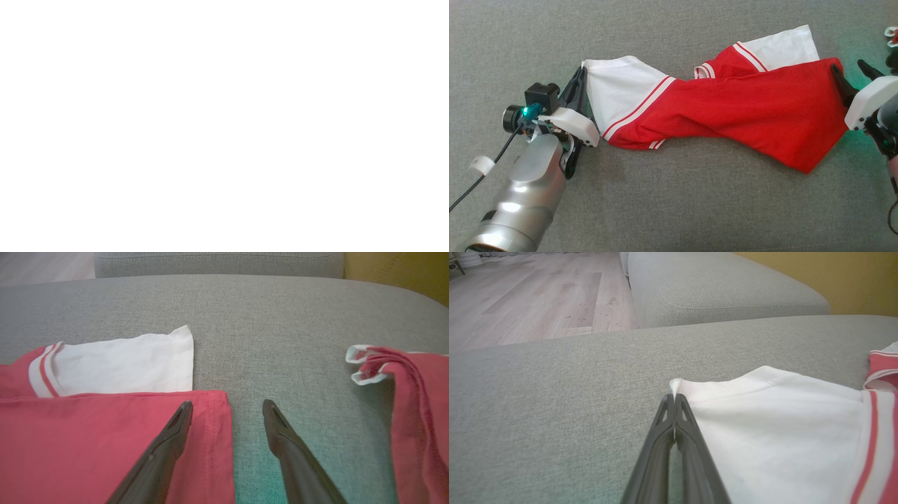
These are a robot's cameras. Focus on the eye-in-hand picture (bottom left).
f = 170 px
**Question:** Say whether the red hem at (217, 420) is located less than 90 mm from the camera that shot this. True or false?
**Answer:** false

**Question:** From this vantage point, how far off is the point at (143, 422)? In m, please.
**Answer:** 0.113 m

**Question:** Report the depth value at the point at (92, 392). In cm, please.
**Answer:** 13.4 cm

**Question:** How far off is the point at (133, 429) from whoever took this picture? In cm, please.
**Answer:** 11.0 cm

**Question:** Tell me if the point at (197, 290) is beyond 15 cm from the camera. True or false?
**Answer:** true

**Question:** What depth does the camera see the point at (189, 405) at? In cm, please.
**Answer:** 10.3 cm

